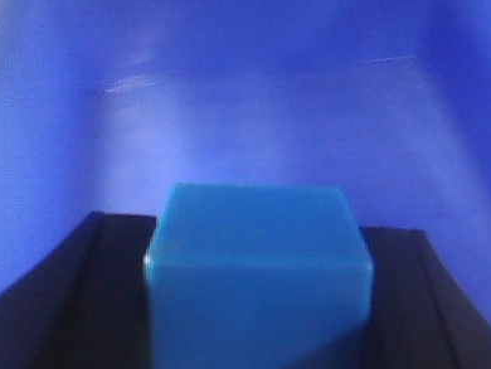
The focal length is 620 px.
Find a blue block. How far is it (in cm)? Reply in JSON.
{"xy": [259, 272], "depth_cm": 9.1}
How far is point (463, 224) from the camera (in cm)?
43.4
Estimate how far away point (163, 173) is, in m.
0.475
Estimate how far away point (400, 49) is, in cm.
55.3
